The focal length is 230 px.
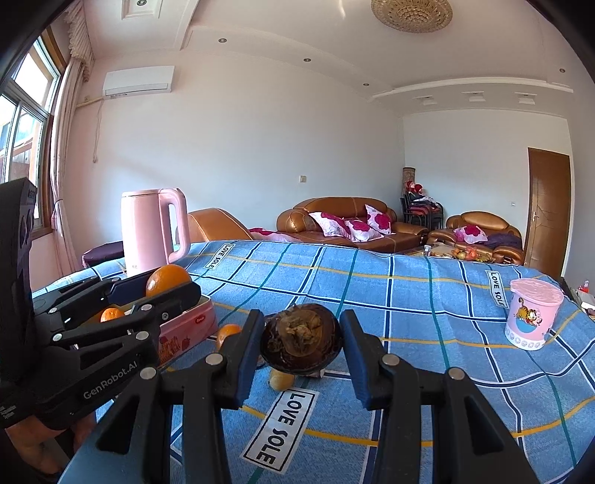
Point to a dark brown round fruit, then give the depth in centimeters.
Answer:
(300, 343), 9.9 centimeters

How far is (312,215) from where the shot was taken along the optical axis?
259.3 cm

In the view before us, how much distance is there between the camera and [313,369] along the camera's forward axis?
9.9 centimetres

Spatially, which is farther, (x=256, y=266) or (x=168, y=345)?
(x=256, y=266)

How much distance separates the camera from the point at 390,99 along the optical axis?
3.211 metres

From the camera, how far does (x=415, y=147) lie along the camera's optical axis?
3791mm

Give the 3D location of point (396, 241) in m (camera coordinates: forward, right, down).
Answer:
(2.699, 1.216, -0.188)

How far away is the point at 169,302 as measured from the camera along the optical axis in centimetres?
12.6

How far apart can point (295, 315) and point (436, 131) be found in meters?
4.820

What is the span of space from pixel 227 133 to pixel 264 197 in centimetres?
90.2

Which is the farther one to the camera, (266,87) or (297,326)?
(266,87)

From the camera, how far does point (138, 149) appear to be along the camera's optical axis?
170.4cm

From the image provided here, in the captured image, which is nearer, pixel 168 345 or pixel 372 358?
pixel 372 358

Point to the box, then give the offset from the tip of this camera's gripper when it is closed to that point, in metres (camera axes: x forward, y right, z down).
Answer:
[189,331], offset (0.123, -0.140, 0.057)

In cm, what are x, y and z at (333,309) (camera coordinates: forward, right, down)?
(35.3, 5.3, 8.4)

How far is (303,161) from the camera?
282.1cm

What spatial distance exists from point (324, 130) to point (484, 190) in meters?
2.884

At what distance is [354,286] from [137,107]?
2668 millimetres

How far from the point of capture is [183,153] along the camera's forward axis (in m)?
1.998
